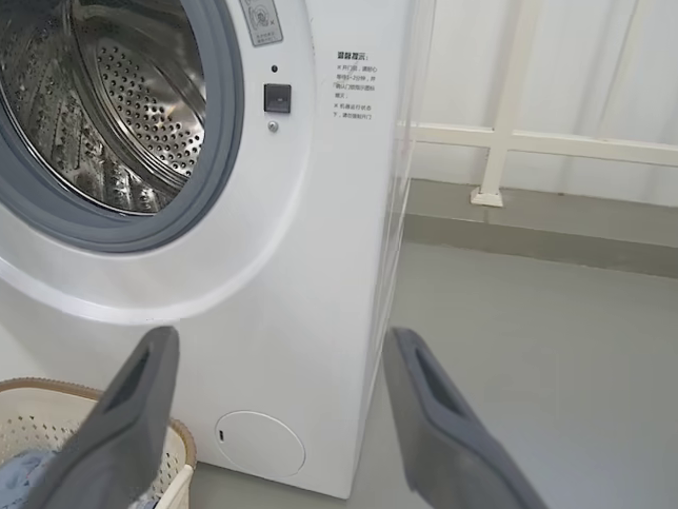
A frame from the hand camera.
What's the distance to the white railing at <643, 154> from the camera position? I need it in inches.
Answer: 44.9 inches.
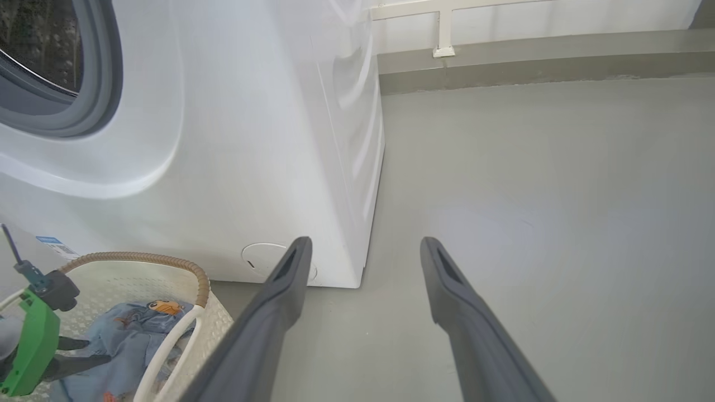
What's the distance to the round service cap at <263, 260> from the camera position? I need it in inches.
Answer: 14.9 inches.
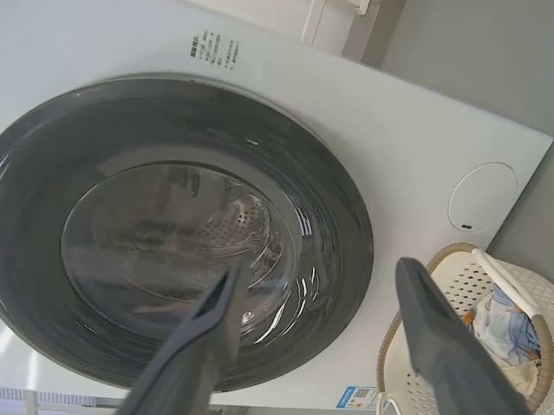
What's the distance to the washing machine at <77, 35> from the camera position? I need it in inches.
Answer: 13.9 inches.
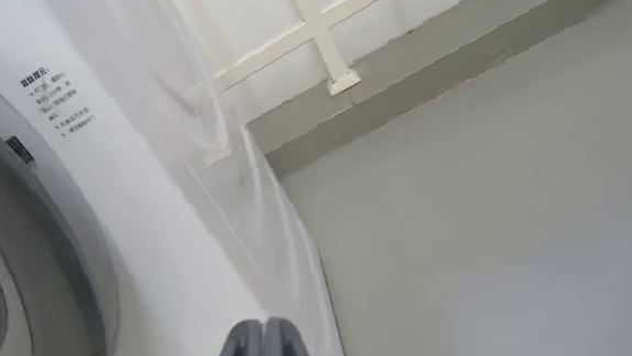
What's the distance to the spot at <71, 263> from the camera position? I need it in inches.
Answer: 13.5 inches.
